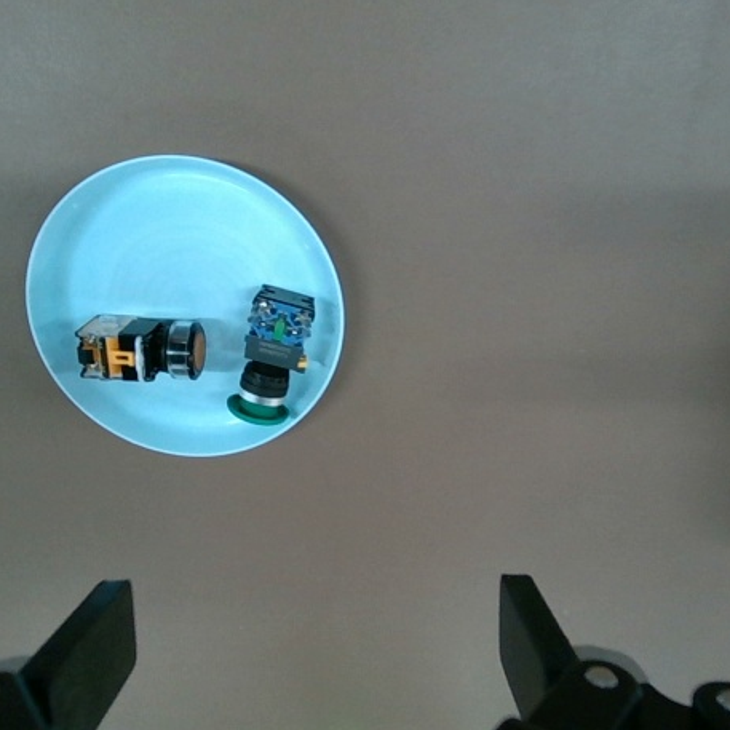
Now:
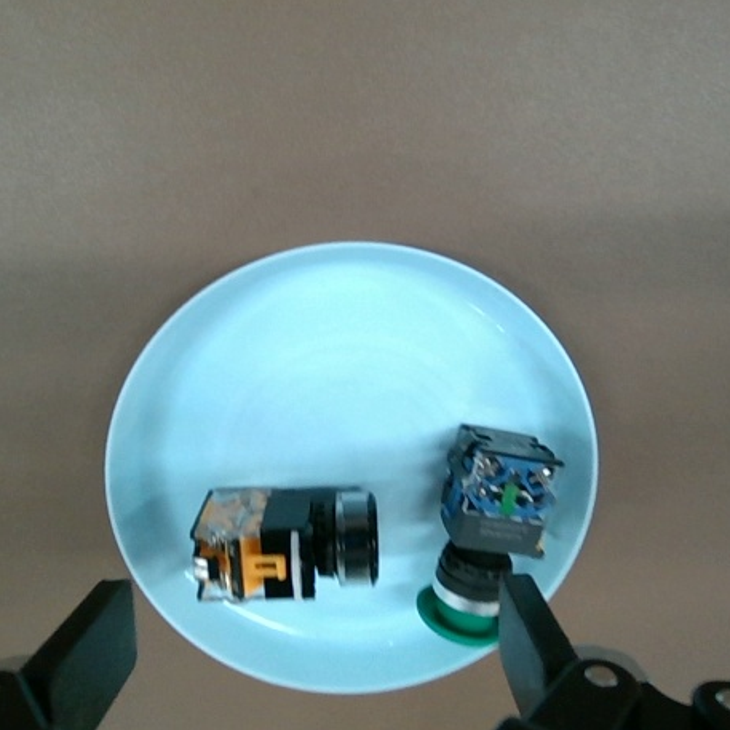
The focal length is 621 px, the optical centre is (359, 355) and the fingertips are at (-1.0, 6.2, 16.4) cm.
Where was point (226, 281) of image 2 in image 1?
[101, 173]
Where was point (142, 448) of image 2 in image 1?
[53, 281]
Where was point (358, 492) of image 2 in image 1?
[189, 322]
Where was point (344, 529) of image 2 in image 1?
[172, 340]
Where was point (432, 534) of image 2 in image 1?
[240, 358]
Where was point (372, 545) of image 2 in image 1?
[191, 353]
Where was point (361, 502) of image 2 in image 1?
[188, 326]
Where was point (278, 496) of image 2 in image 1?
[139, 320]
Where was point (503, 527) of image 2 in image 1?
[275, 348]
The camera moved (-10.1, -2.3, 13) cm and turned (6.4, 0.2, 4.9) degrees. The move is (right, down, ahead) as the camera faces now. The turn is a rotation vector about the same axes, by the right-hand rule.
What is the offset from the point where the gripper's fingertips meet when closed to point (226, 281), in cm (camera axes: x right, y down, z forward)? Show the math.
Match in image 1: (101, 173)
Lens distortion: small
With the camera's turn undone = (101, 173) rotated by (-6.4, -0.2, -4.9) degrees = (93, 268)
Parallax in x = 93 - 226 = -133 px
Pixels from centre = 93 - 359 = -266 px
Depth = (focal length * move right - pixels from centre * move ahead) / parallax = (621 * (-10.1) - (-266) * 13) / (-133) = (-6272.1 - (-3458)) / (-133) = -2814.1 / (-133) = 21.2 cm
Right of the camera = (x - centre x) * depth / focal length = (226 - 359) * 21.2 / 621 = -4.5 cm
Down from the camera = (y - centre y) * depth / focal length = (281 - 355) * 21.2 / 621 = -2.5 cm
Offset = (right, down, depth) - fingertips = (-4.5, -2.5, 21.2) - (-1.0, 6.2, 16.4) = (-3.5, -8.7, 4.8) cm
Would the fingertips close on that exact spot? no
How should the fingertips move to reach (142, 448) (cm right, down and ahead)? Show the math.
Match in image 1: (53, 281)
Lens distortion: small
With the camera's turn undone = (53, 281) rotated by (-6.4, -0.2, -4.9) degrees = (50, 377)
Parallax in x = 50 - 142 = -92 px
Pixels from centre = 50 - 359 = -309 px
Depth = (focal length * move right - pixels from centre * move ahead) / parallax = (621 * (-10.1) - (-309) * 13) / (-92) = (-6272.1 - (-4017)) / (-92) = -2255.1 / (-92) = 24.5 cm
Right of the camera = (x - centre x) * depth / focal length = (142 - 359) * 24.5 / 621 = -8.6 cm
Down from the camera = (y - centre y) * depth / focal length = (448 - 355) * 24.5 / 621 = 3.7 cm
Offset = (right, down, depth) - fingertips = (-8.6, 3.7, 24.5) - (-1.0, 6.2, 16.4) = (-7.6, -2.5, 8.1) cm
Would the fingertips close on that exact spot? no
